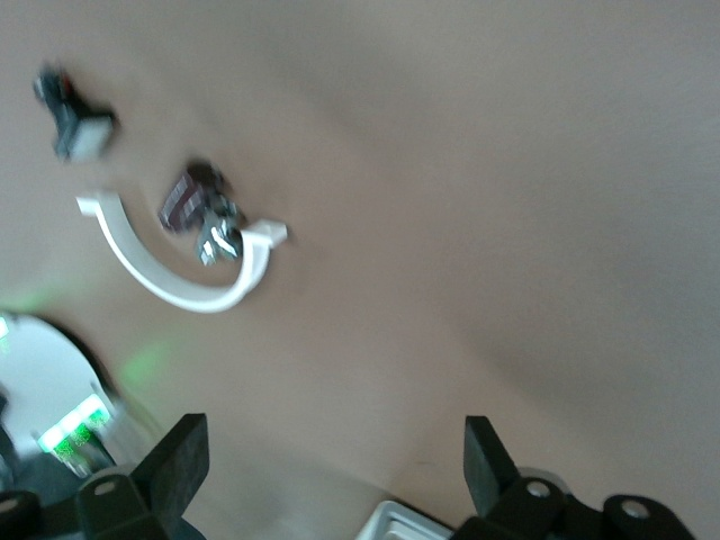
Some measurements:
[request] Is it point x=561, y=428 or point x=354, y=405 that's farther from the camera?
[reply] point x=354, y=405
[request] Can you tell if point x=275, y=241 is closer to the camera than point x=334, y=57? (yes/no)
[reply] No.
[request] Am I right that point x=591, y=116 is closer to the camera than point x=259, y=464, or not? (yes/no)
[reply] Yes.
[request] Please report the distance between the lens and point x=551, y=250. Use cm. Leave out the unit.
[reply] 27.9
[request] Give the 3D distance separating point x=259, y=464 and point x=561, y=428. Use cm. Leave out the unit.
[reply] 36.5
[request] So how far is point x=275, y=241 from point x=551, y=250, in cm? Leave out the unit.
[reply] 19.7
[request] How far are point x=334, y=57 and point x=354, y=405 from each other, in cm? Leave out the unit.
[reply] 30.2
